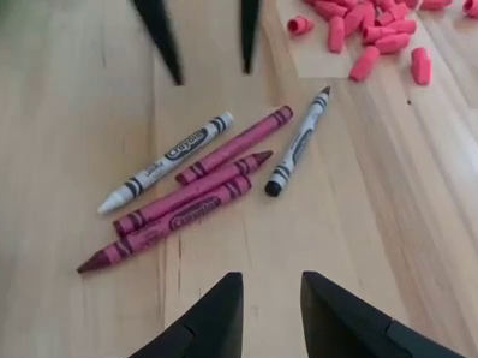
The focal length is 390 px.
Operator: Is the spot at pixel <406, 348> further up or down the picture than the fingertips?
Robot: down
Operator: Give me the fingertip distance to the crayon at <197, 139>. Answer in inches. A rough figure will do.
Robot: 5 in
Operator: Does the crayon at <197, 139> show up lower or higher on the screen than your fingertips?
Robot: higher
